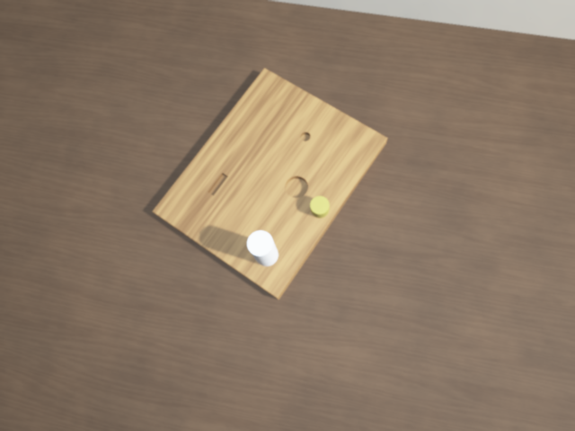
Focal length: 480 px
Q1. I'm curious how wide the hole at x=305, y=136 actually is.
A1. About 1 cm

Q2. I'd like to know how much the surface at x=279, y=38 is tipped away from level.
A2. About 0 deg

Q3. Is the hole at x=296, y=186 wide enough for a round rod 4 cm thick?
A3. No

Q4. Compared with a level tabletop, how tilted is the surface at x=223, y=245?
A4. About 0 deg

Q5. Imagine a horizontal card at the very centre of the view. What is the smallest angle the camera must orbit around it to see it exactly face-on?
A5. About 17 deg

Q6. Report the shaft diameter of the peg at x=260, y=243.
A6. About 2 cm

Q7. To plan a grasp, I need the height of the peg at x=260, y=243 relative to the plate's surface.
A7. About 5 cm

